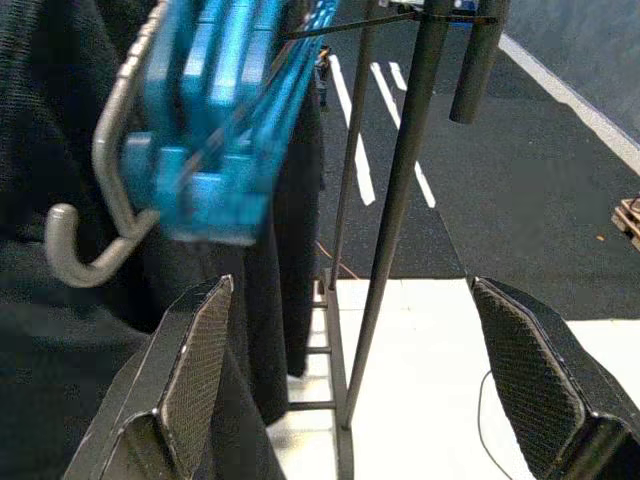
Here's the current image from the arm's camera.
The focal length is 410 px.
depth to the point at <314, 454>: 79 centimeters.
the point at <420, 338>/the point at <208, 416> farther from lens: The point at <420, 338>.
farthest of the point at <413, 372> and the point at <556, 430>: The point at <413, 372>.
distance from camera to the point at <298, 439>: 81 centimeters.
distance camera to the point at <205, 288>: 10 centimeters.
est. distance the point at <205, 288> to the point at <556, 430>: 8 centimeters.
